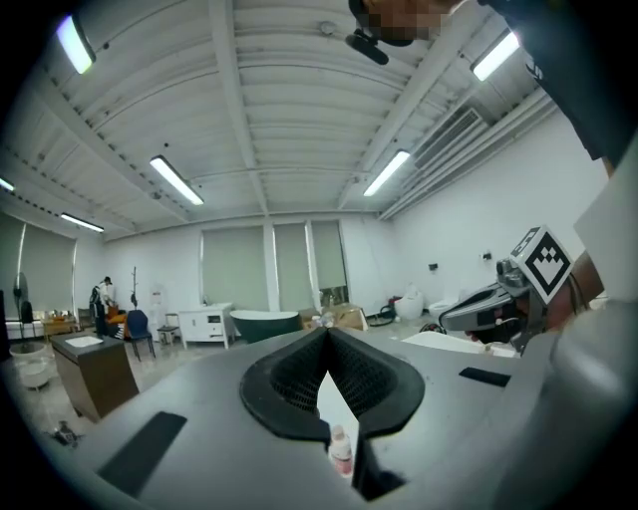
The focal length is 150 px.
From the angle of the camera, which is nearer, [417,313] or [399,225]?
[417,313]

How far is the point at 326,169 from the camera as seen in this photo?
6.850 ft

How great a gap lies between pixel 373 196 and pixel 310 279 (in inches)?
97.75

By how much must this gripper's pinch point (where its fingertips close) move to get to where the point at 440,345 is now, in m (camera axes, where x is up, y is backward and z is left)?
(-0.651, -0.762, -0.880)

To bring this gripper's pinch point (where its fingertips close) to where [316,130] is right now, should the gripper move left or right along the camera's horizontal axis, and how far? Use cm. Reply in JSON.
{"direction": "left", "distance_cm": 9.9}

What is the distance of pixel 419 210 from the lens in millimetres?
3053

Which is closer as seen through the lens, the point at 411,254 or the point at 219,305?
the point at 219,305

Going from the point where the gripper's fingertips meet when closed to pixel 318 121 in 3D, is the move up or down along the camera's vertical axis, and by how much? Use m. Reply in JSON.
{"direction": "up", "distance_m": 1.637}

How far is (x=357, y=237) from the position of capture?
3820 millimetres

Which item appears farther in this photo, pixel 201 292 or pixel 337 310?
pixel 201 292

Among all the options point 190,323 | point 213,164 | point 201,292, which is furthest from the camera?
point 201,292

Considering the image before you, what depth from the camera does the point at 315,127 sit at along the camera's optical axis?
1.543 metres

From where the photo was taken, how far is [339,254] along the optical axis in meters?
3.769

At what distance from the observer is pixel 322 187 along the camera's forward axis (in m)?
2.942

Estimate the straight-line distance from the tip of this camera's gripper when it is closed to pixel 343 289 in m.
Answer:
3.656

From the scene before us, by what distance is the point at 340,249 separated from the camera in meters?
3.796

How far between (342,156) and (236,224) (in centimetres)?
275.4

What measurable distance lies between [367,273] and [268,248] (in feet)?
8.100

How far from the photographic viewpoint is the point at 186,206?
99.78 inches

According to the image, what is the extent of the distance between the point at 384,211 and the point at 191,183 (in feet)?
13.863

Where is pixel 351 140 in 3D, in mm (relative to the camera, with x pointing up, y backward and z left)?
(1587, -1820, -390)

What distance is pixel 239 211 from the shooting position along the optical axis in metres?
3.100

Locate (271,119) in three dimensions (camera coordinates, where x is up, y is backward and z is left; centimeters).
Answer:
(153.6, -133.1, 59.4)

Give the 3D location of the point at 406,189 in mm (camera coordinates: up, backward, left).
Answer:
(1354, -2839, -1756)

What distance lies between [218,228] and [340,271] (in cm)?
317.1

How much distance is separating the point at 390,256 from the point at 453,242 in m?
1.710

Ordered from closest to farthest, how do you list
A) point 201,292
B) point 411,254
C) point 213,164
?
point 213,164 < point 201,292 < point 411,254
